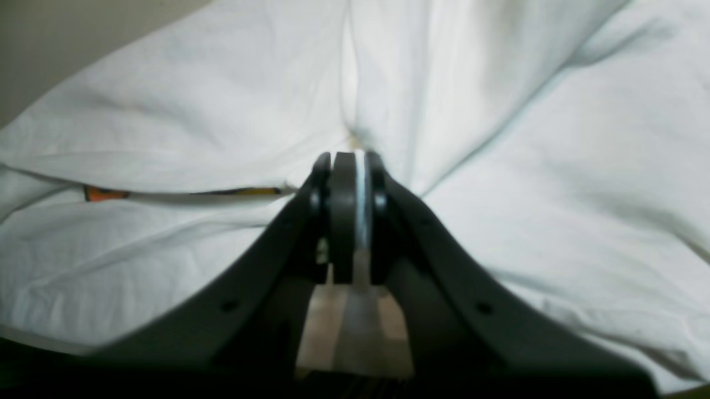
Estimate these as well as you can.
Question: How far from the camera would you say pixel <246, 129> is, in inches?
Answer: 8 in

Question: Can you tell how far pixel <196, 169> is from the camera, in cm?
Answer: 20 cm

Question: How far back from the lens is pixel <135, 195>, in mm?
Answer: 220 mm

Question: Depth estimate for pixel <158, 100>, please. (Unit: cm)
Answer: 21 cm

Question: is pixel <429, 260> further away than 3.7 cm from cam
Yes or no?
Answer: Yes

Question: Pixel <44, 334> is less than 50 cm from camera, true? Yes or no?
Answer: Yes

